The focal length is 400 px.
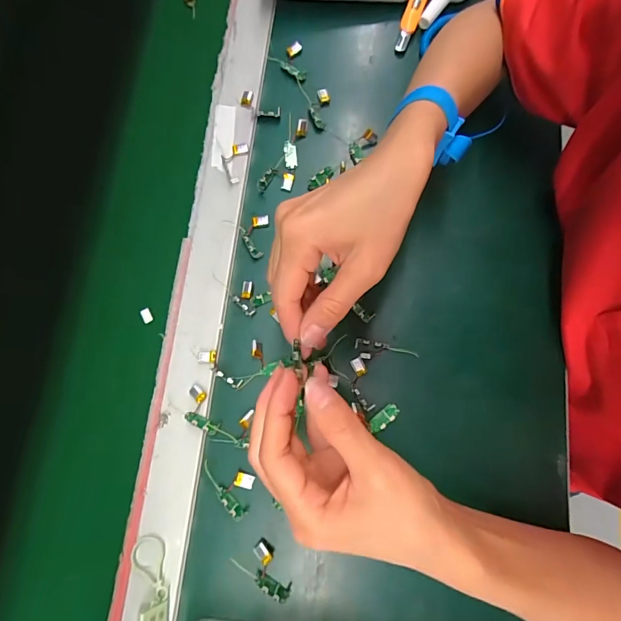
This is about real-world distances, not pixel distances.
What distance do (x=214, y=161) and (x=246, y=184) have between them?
40 mm

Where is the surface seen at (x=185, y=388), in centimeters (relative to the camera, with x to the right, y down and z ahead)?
(-10.4, 6.5, 34.9)

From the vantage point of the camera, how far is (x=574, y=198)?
0.296m

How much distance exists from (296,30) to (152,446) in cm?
41.6

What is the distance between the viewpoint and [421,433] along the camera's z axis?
0.339m

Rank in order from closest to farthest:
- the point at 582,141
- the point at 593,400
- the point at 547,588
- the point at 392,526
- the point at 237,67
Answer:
1. the point at 392,526
2. the point at 547,588
3. the point at 582,141
4. the point at 593,400
5. the point at 237,67

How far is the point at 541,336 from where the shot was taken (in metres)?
0.339

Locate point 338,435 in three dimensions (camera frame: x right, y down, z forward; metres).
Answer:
(0.015, 0.062, 0.206)

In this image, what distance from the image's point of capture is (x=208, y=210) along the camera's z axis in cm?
37.1

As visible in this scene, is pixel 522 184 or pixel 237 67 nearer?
pixel 522 184

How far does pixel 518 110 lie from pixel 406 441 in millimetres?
300

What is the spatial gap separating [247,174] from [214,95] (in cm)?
9.7

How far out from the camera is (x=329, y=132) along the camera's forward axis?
1.239ft

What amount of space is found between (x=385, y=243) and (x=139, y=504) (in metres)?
0.291

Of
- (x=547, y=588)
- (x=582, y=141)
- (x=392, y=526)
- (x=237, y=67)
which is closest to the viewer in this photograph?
(x=392, y=526)

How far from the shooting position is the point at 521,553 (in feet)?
0.801

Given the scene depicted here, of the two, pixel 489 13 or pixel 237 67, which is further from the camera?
pixel 237 67

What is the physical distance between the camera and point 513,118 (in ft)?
1.073

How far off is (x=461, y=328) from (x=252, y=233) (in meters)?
0.207

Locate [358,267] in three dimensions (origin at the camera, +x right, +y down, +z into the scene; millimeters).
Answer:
(28, -25, 223)

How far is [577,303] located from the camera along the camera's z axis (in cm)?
31.7

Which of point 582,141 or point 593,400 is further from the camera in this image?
point 593,400

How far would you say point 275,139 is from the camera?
0.377 metres
